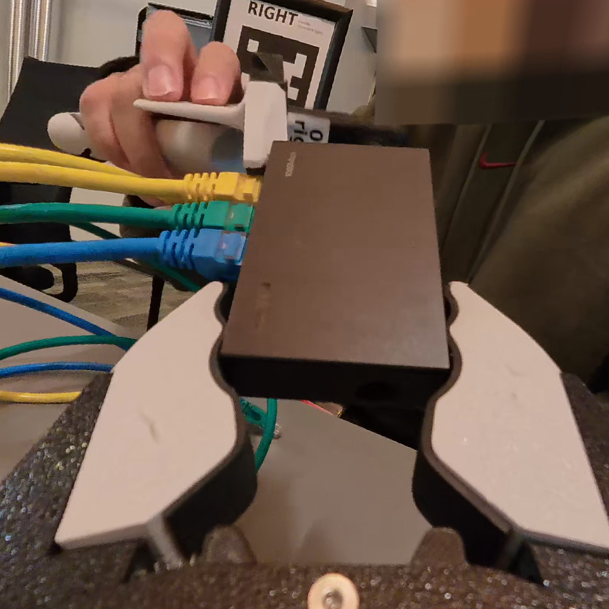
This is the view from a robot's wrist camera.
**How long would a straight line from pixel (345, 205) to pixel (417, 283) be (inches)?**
roughly 1.4 inches

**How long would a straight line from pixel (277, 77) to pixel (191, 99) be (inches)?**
roughly 1.5 inches

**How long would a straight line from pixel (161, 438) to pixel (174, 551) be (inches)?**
roughly 0.7 inches

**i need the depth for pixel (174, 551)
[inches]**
roughly 2.6 inches

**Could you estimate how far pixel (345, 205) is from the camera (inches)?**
roughly 4.9 inches

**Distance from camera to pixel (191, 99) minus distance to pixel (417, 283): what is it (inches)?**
roughly 3.2 inches

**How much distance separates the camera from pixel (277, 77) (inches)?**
roughly 7.3 inches

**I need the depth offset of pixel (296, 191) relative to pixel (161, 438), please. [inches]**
roughly 2.1 inches

